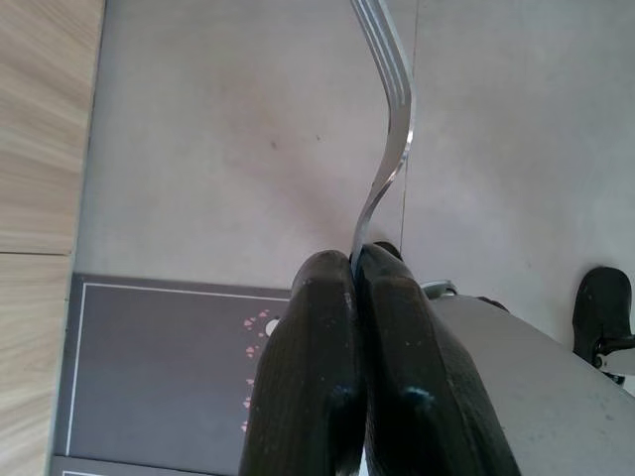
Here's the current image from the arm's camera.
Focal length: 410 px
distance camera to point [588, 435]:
100 mm
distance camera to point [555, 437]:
98 mm
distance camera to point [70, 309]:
726 mm
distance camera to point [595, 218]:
615 mm
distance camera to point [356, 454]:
62 mm
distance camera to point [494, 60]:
648 mm
